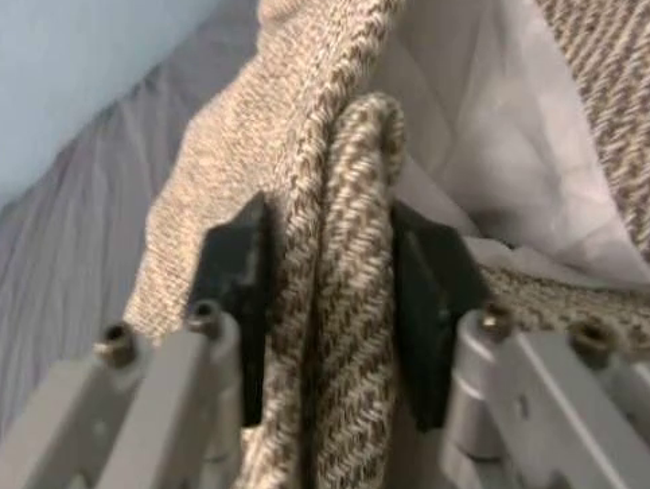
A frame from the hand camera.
> please estimate depth for pixel (311, 134)
Options: 21.6cm | 63.2cm | 12.6cm | 37.0cm
12.6cm
> What depth would a depth sensor at the camera report for pixel (302, 170)?
Options: 5.0cm | 12.7cm | 20.0cm | 8.0cm
12.7cm
> farther from camera: pixel (359, 103) or pixel (133, 225)?
Options: pixel (133, 225) | pixel (359, 103)
pixel (133, 225)
> how far away is pixel (284, 183) from the camera in this shot
Options: 12.9cm | 24.1cm
12.9cm
> So how far away from us is pixel (612, 30) in this picture?
Options: 6.8cm | 14.8cm
14.8cm
